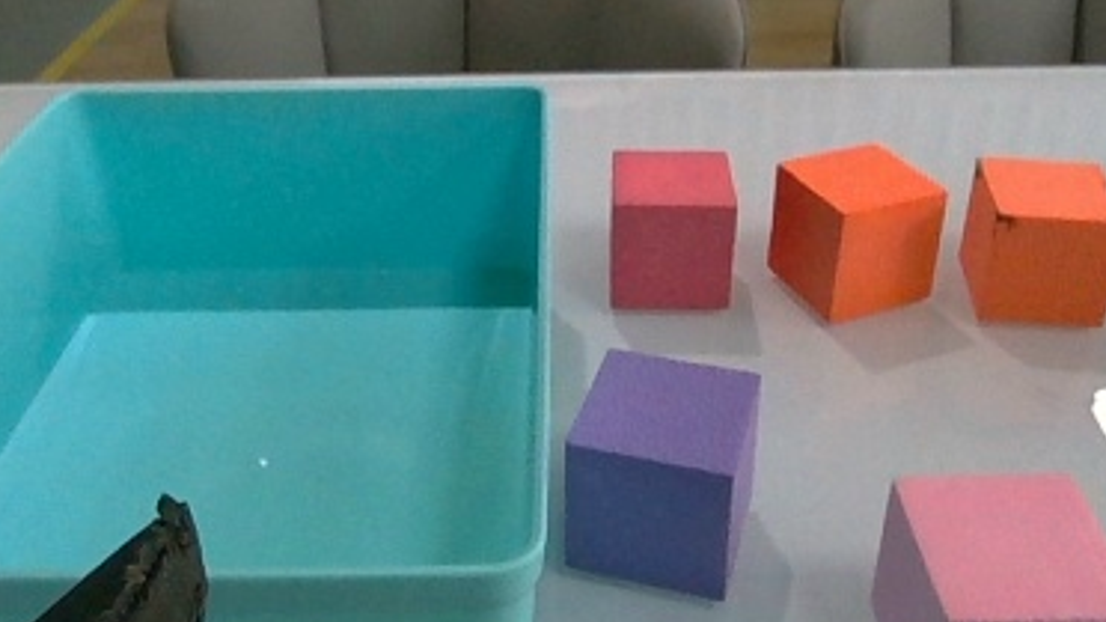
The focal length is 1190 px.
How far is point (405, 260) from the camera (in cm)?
60.5
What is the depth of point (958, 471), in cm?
48.5
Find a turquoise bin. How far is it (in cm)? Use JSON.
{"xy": [254, 305], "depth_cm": 58.6}
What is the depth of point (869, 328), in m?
0.57
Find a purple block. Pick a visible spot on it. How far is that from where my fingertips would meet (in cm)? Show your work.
Where the fingertips would meet: pixel (651, 499), depth ≈ 10.2 cm
Purple block: pixel (661, 441), depth ≈ 40.2 cm
Forward = object depth - fingertip depth = 40.2 - 10.2 = 30.0 cm
Right of the fingertips ≈ 3.0 cm
Down from the fingertips ≈ 4.4 cm
Distance = √(forward² + right² + down²) = √(30.0² + 3.0² + 4.4²) = 30.5 cm
